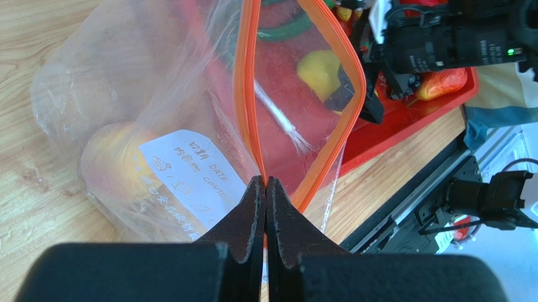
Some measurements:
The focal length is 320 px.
> Is pixel column 20, row 199 nearer than 230 mm to the camera or not?
No
> what depth is pixel column 85, row 288 at
(Unit: millimeters) Reply in plain English.
Around 30 mm.
> Which is at a greater distance from the camera, pixel column 75, row 232 or pixel column 368, row 145? Reply in plain English.
That's pixel column 368, row 145.
> Depth of pixel column 0, row 154 from the viewer in millimeters? Reply in plain English.
The depth is 286 mm.
